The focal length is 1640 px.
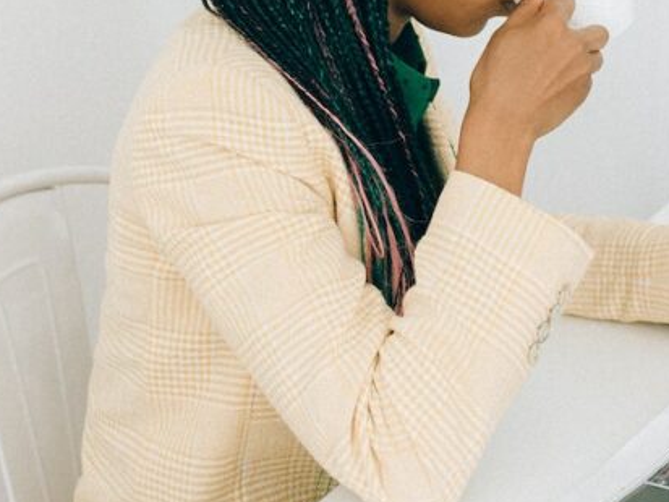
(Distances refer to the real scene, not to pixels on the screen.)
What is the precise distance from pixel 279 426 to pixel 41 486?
1.01 feet

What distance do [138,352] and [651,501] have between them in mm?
436

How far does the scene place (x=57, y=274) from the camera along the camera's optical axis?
5.24 feet

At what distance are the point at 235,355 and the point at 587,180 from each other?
149 centimetres

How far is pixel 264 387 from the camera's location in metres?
1.19

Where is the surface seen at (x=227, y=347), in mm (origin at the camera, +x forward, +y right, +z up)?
(1312, -83, -75)

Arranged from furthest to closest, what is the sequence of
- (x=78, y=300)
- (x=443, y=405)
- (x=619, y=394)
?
(x=78, y=300), (x=619, y=394), (x=443, y=405)

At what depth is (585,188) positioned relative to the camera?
8.74 feet

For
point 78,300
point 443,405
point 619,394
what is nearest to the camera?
point 443,405

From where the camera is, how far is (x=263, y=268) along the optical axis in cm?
118

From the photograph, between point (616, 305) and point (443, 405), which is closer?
point (443, 405)

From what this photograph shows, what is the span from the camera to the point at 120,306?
1.36 metres

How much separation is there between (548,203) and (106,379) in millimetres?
1333

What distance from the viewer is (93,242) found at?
1.89 metres

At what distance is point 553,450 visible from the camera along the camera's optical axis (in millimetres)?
1270

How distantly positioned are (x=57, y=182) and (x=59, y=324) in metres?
0.14

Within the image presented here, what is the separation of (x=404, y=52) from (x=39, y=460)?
495mm

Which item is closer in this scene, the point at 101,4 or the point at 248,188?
the point at 248,188

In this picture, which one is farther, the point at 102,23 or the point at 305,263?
the point at 102,23

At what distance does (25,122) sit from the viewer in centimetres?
175

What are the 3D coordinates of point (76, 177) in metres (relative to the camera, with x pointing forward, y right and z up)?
(1.58, -0.24, 0.07)

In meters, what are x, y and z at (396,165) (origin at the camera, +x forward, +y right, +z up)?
(1.36, 0.05, 0.07)

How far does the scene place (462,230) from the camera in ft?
3.90
